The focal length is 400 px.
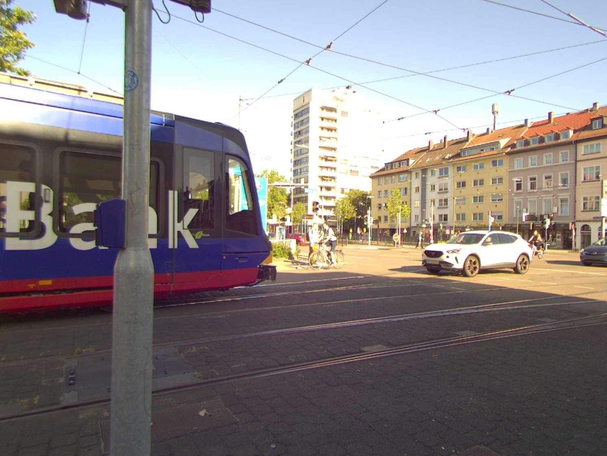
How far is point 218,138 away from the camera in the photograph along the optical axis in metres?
7.40

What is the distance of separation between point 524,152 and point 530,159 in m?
1.41

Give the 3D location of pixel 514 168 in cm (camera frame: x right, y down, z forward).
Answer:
(3283, -889, 6201)

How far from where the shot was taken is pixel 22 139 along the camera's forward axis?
565 centimetres

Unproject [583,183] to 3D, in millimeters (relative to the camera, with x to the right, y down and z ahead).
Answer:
(37656, -5679, 53386)

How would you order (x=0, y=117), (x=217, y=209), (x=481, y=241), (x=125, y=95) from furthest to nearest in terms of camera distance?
(x=481, y=241)
(x=217, y=209)
(x=0, y=117)
(x=125, y=95)

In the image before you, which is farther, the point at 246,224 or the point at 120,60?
the point at 246,224

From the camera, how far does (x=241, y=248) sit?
762cm

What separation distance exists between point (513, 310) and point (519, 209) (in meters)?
61.7

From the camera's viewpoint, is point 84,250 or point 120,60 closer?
point 120,60

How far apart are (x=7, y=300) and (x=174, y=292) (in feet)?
7.56

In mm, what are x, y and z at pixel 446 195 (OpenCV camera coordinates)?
(26198, -5695, 73216)

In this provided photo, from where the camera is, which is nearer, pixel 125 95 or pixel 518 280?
pixel 125 95

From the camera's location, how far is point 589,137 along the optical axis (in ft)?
173

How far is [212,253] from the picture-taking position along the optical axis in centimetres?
723

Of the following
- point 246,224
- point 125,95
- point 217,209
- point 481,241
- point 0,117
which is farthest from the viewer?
point 481,241

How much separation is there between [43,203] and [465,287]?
8.91 meters

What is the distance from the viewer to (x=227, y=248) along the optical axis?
7.46 meters

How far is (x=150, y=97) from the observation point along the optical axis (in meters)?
1.68

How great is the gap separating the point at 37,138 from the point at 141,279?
2472 millimetres

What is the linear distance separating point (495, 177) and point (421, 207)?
52.0 ft

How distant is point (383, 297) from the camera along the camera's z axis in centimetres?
817

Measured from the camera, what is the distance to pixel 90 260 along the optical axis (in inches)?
240
